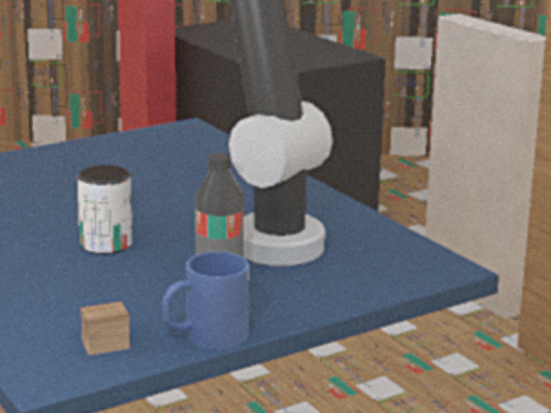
How far is the block at pixel (104,328) located from the can at pixel (104,210), in m? Number only. -> 0.28
Next: the block at pixel (104,328) or the can at pixel (104,210), which is closer to the camera? -> block
Measure how far the bottle at pixel (220,210) and the mug at pixel (213,301) are from each other. (Unit: m) Number only. -> 0.17
Given 0.77 metres, is the bottle at pixel (220,210) nearer the camera than that? True or false? -> False.
I need to know: is the surface at (168,262) over 1.1 metres from the camera? True or false? -> True.
